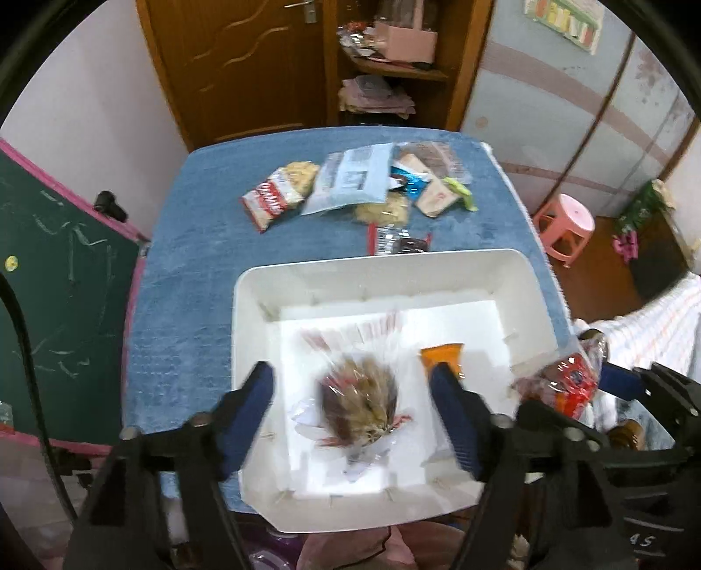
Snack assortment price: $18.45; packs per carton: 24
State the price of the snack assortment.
$18.45
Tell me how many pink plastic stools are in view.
One stool
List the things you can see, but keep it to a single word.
Snacks
What's the z-distance of the cluttered shelf at column 386, row 66 from the camera? A rough figure will do. Reply in plain English.
Looks like 0.64 m.
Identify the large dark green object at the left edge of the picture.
It is a chalkboard with a pink border.
Depth of the orange packet at column 443, row 351 from the viewer? A rough figure will do. Reply in plain English.
0.29 m or so.
